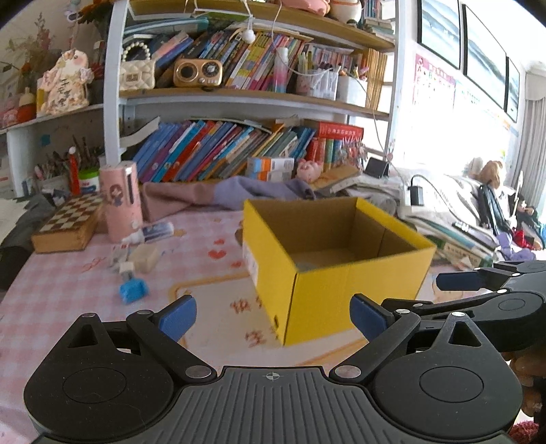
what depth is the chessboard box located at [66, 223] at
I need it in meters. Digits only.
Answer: 0.427
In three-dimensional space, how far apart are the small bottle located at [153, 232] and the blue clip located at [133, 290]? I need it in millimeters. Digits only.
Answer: 179
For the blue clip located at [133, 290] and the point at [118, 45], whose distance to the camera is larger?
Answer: point at [118, 45]
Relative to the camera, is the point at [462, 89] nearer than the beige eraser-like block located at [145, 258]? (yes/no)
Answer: no
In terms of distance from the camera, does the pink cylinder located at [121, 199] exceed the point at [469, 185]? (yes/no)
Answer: no
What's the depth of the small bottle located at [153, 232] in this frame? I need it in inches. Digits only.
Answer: 19.1
